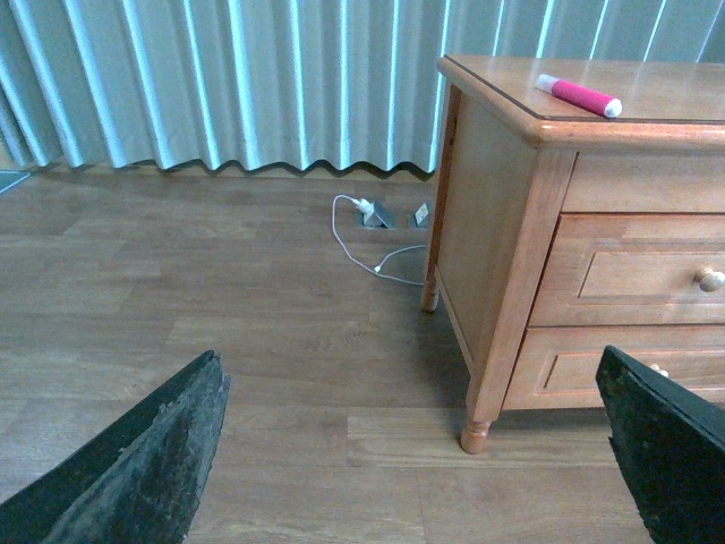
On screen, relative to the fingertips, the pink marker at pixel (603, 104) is higher.
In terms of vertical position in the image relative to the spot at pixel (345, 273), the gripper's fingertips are further down.
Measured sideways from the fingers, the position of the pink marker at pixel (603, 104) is 20cm to the right.
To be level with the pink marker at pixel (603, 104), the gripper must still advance 34cm.
